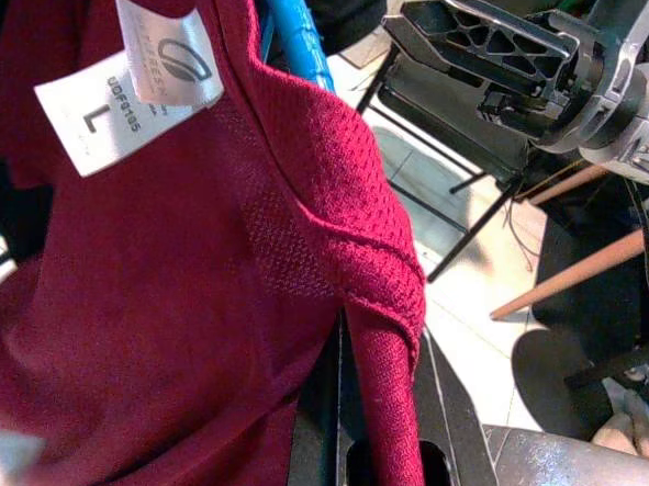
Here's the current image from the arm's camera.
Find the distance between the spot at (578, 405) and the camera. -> 99.7 centimetres.
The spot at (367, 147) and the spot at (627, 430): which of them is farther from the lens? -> The spot at (627, 430).
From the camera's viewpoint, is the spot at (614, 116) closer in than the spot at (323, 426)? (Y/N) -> N.
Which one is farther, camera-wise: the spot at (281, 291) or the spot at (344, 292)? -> The spot at (281, 291).
